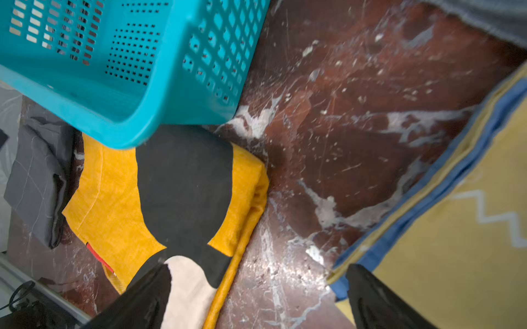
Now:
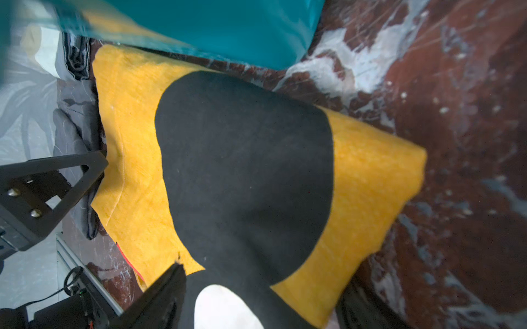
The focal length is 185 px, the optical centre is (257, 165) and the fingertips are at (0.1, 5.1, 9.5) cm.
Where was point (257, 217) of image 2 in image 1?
[201, 204]
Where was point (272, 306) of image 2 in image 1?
[208, 253]
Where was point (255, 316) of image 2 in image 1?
[198, 265]
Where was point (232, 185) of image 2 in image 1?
[187, 186]
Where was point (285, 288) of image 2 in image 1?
[214, 240]
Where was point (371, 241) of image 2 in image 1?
[245, 204]
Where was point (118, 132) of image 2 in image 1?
[99, 152]
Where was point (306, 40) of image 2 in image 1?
[229, 109]
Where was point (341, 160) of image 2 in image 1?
[235, 169]
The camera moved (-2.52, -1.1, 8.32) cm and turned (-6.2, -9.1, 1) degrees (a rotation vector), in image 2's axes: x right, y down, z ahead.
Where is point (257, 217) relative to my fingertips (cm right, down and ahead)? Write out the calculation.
Match in image 1: (201, 204)
Lens distortion: small
Corrected for the turn = (201, 204) rotated by (6.2, 9.1, -1) degrees = (233, 183)
Parallax in y = 183 - 217 = -34 px
Pixels from centre = 183 - 165 = 18 px
Depth = (focal length · move down - pixels from centre · move ahead) / parallax = (185 · (-1.1) - 18 · 8.32) / (-34) = (-203.5 - 149.76) / (-34) = -353.26 / (-34) = 10.4 cm
Right of the camera ≈ 0.0 cm
Down from the camera ≈ 2.7 cm
From the fingertips = (right, down, depth) - fingertips = (0.0, 2.7, 10.4) - (0.1, 5.1, 9.5) = (-0.1, -2.4, 0.9) cm
Between the fingers? no
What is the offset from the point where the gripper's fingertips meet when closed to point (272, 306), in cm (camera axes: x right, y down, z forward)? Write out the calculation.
Match in image 1: (208, 253)
Lens distortion: small
Corrected for the turn = (208, 253) rotated by (6.2, 9.1, -1) degrees = (241, 228)
Parallax in y = 228 - 306 = -78 px
Pixels from centre = 228 - 165 = 63 px
Depth = (focal length · move down - pixels from centre · move ahead) / parallax = (185 · (-1.1) - 63 · 8.32) / (-78) = (-203.5 - 524.16) / (-78) = -727.66 / (-78) = 9.3 cm
Right of the camera ≈ 0.8 cm
Down from the camera ≈ 6.6 cm
From the fingertips = (right, down, depth) - fingertips = (0.8, 6.6, 9.3) - (0.1, 5.1, 9.5) = (0.7, 1.5, -0.2) cm
Between the fingers? maybe
